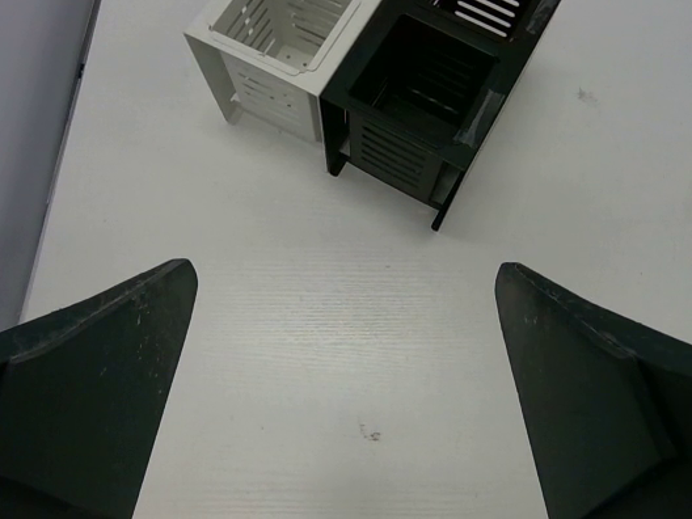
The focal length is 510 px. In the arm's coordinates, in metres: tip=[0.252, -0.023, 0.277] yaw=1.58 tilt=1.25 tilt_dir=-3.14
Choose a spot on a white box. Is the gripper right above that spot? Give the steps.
White box: at (281, 24)
Spot straight below the gripper: (353, 356)
Error right in the image ≈ -0.064 m
Error up in the image ≈ 0.268 m
Image right, in the arm's axes = (cos(yaw), sin(yaw)) = (cos(1.58), sin(1.58)) = (-0.009, 1.000)
Image up, in the arm's axes = (-sin(yaw), cos(yaw)) = (-1.000, -0.009)
Move = error right × image right + error up × image up = -0.064 × (-0.009, 1.000) + 0.268 × (-1.000, -0.009) = (-0.267, -0.066) m
Target = tip + move = (0.252, -0.023) + (-0.267, -0.066) = (-0.015, -0.089) m
Length of the move = √((-0.267)² + (-0.066)²) = 0.275 m
Lined up (within 0.02 m)? 0.275 ≥ 0.02, so no
